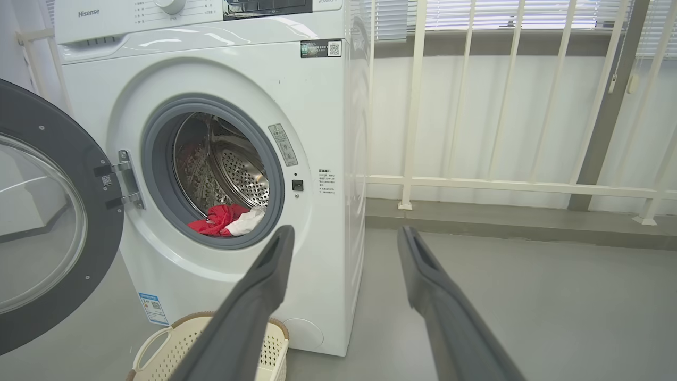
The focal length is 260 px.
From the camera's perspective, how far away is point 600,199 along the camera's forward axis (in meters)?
1.235

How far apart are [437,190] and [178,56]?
1.225 metres

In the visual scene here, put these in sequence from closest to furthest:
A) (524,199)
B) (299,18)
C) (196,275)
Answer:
1. (299,18)
2. (196,275)
3. (524,199)

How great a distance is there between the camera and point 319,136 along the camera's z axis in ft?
1.442

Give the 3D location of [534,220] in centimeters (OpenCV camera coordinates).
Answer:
(89.5, 13.7, 117.7)

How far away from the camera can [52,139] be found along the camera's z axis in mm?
422

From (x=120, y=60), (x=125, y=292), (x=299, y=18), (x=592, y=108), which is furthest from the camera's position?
(x=592, y=108)

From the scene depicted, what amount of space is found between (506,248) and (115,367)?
134.3 centimetres

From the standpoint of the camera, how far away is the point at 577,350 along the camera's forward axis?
622 millimetres

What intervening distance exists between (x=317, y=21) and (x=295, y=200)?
0.305 meters

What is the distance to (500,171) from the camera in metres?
1.228

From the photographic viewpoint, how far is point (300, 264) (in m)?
0.532

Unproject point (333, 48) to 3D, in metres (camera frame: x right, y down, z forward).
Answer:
(-0.009, -0.217, 0.393)

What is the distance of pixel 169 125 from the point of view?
0.527m

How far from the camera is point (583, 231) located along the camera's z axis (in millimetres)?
1090

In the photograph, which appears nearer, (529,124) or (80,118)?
(80,118)

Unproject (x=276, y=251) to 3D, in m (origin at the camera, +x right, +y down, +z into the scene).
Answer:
(-0.020, 0.020, 0.083)

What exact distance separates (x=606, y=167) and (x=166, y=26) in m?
1.703

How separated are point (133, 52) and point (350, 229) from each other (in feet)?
1.743

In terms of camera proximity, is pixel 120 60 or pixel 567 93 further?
pixel 567 93

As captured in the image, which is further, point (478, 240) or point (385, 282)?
point (478, 240)

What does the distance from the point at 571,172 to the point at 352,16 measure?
133.3 cm

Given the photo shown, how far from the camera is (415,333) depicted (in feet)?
2.270
